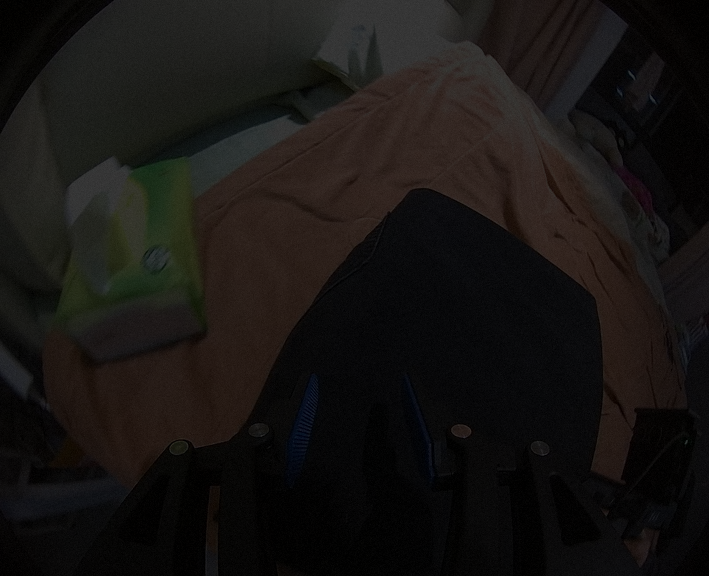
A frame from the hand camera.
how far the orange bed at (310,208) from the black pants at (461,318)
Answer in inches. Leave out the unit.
6.3
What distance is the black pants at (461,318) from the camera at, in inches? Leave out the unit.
6.7
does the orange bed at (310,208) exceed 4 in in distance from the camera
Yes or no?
yes
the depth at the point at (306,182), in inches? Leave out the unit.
9.7
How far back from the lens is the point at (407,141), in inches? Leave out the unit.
11.2
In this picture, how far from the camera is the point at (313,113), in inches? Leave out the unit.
13.4
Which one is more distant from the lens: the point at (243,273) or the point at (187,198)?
point at (243,273)
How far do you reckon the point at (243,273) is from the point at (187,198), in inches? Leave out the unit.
2.8
